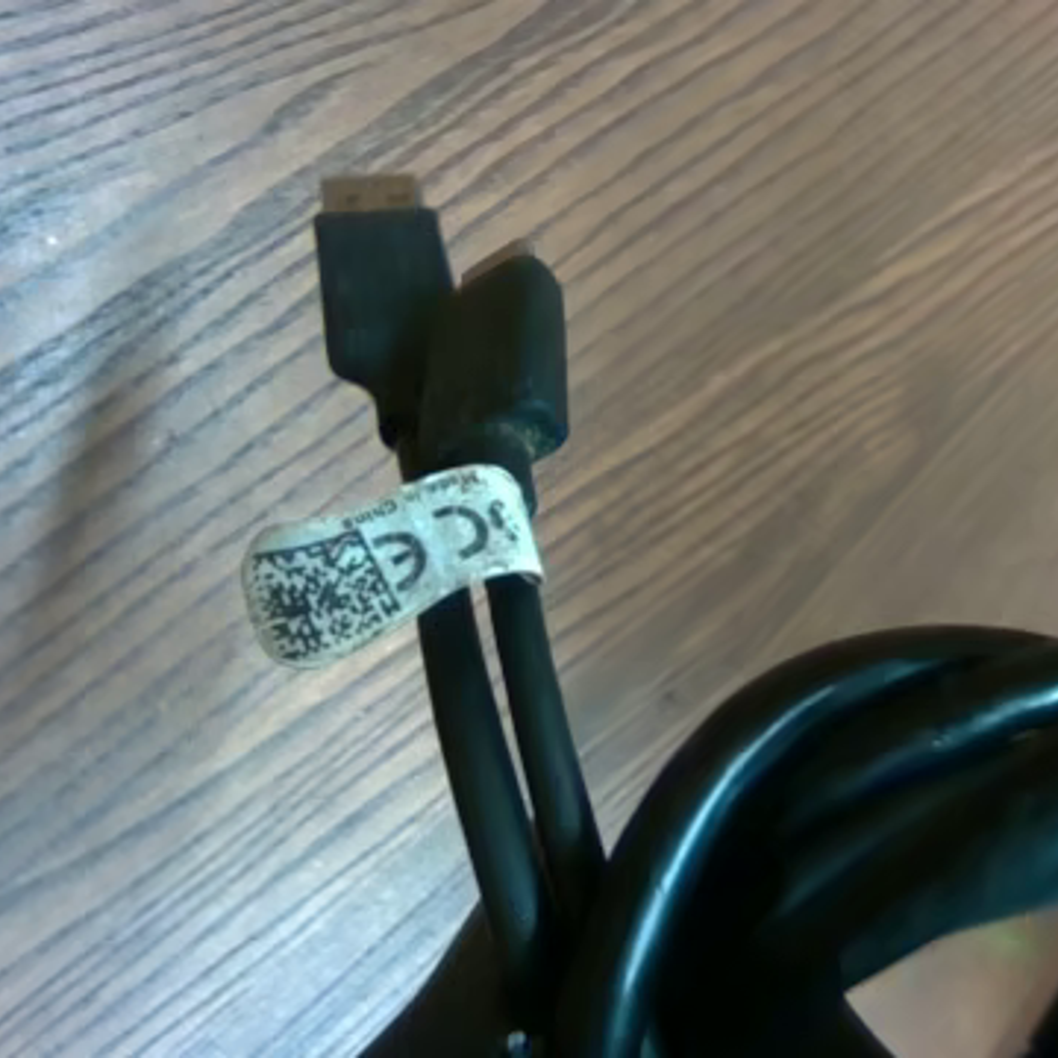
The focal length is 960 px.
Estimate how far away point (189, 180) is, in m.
0.212
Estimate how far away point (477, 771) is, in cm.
7.6
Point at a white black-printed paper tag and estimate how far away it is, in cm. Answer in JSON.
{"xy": [345, 571], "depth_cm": 7.4}
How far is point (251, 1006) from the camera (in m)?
0.233
